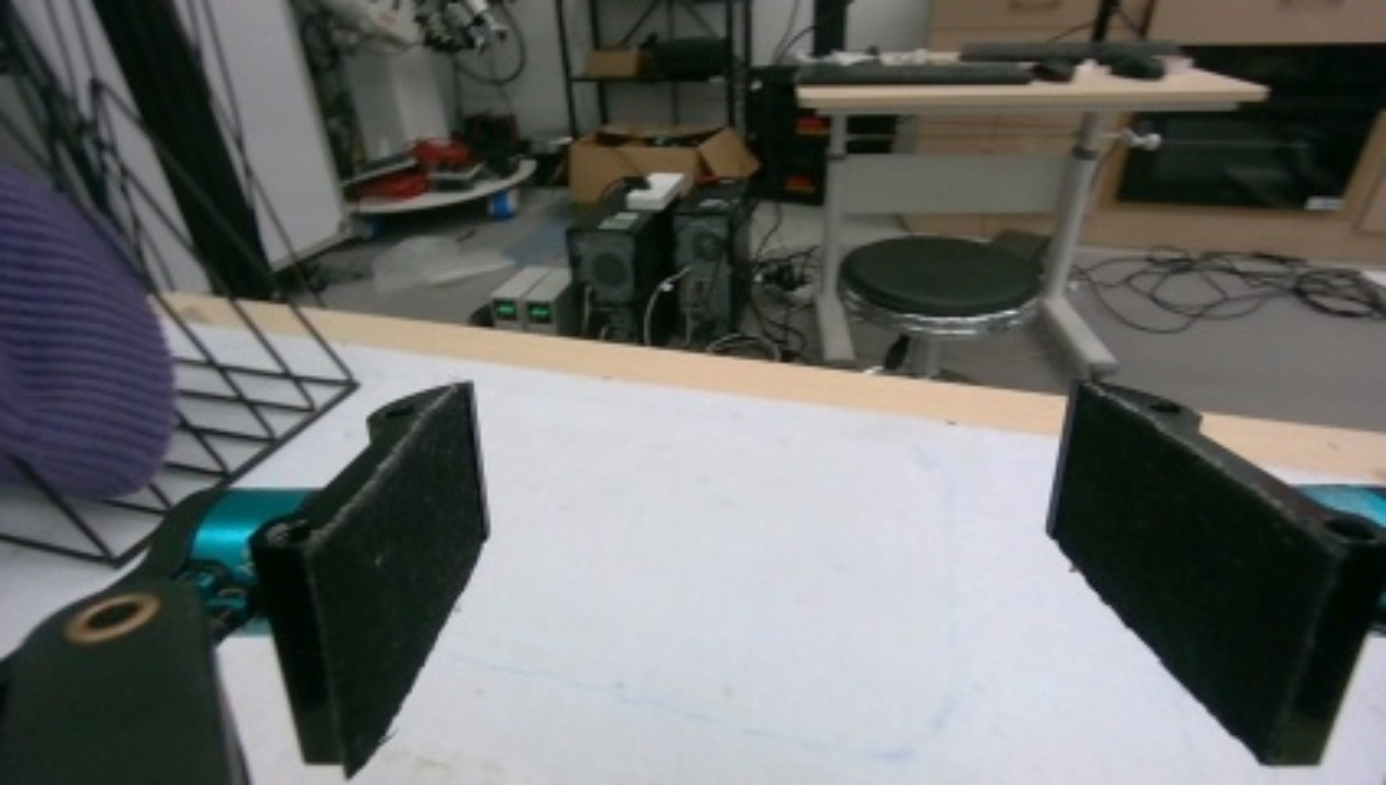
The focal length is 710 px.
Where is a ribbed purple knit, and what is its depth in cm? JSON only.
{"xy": [83, 351], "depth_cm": 30.4}
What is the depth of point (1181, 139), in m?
2.17
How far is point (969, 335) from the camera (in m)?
1.05
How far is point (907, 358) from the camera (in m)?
1.15
